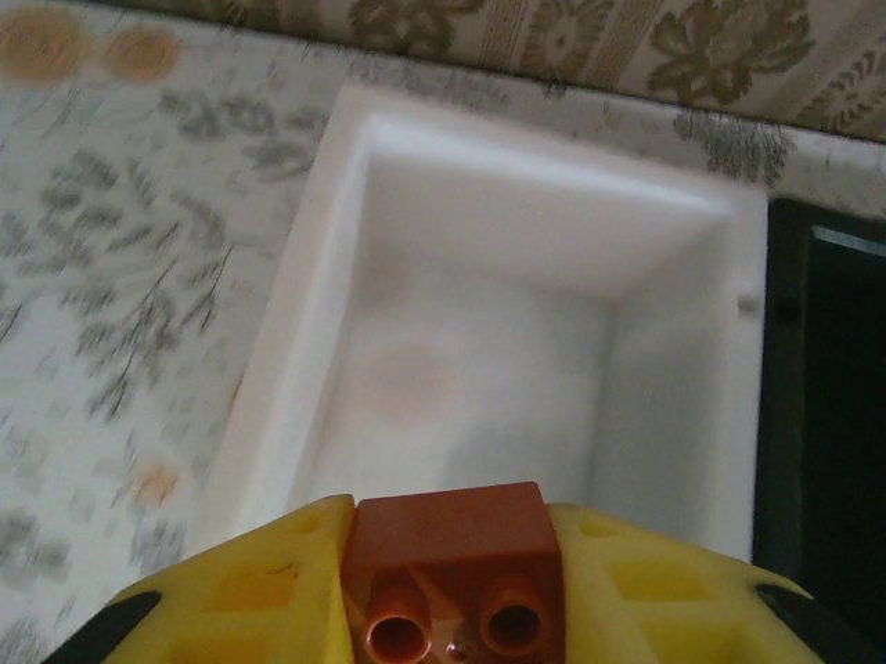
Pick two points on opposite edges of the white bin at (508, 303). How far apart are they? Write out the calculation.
Physical size: about 12.2 cm
Edges: (265, 318), (761, 345)
Size in pixels = sqrt((761 - 265)^2 + (345 - 318)^2) = 497 px
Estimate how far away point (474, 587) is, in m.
0.075
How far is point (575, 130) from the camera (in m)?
0.238
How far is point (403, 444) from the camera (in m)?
0.195
